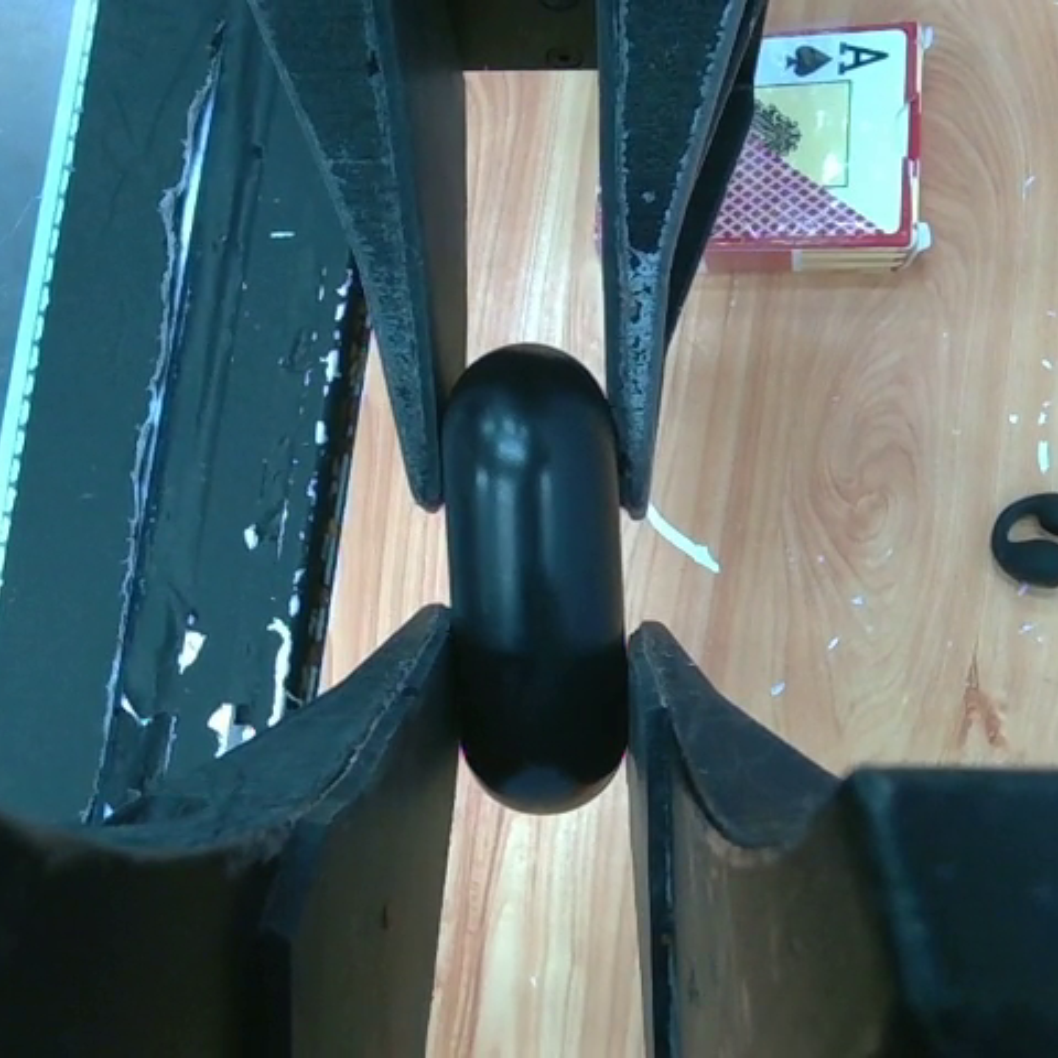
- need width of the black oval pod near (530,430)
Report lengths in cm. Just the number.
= 2.3
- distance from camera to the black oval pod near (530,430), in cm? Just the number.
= 12.4
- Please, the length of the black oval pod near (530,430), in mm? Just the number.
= 63
